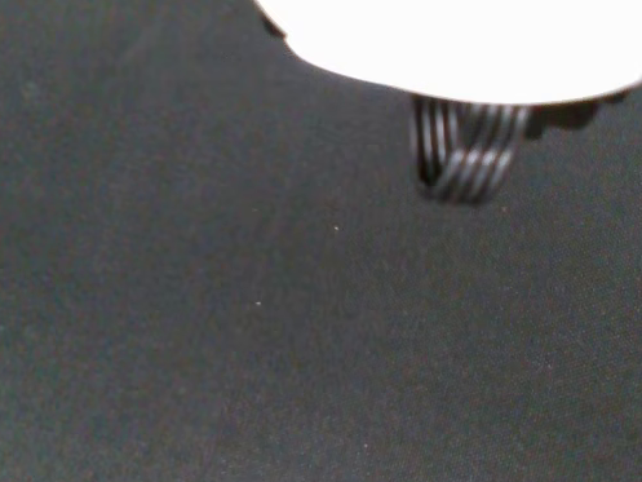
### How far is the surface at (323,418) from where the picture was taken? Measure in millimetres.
198

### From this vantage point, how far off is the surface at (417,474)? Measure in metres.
0.192

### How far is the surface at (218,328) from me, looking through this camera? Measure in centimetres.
20.6

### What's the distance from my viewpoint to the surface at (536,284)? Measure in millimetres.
199

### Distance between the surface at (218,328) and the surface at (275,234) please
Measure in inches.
1.1

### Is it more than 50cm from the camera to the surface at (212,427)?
No

